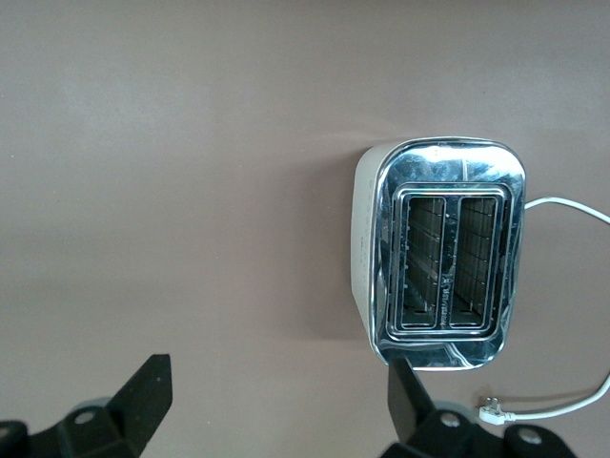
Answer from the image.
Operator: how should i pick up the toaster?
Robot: grip it by the outer sides of its body, keeping clear of the slots and the cord.
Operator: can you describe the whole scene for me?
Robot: a toaster with a chrome top and two empty slots stands on a plain greyish-beige surface. a white cord runs out of view on the right, and a plug lies on the surface near the lower right. two black gripper fingers reach in from the bottom edge.
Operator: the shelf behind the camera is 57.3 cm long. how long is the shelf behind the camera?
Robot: it's 57.3 cm long.
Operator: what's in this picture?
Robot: a two-slot toaster with a shiny metal top sits on a plain surface, with its white cord and plug off to the right and black gripper fingers at the bottom.
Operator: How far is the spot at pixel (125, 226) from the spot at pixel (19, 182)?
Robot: 0.162 meters
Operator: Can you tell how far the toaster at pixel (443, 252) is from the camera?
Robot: 0.380 meters
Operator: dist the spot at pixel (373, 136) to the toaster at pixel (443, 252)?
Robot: 0.219 meters
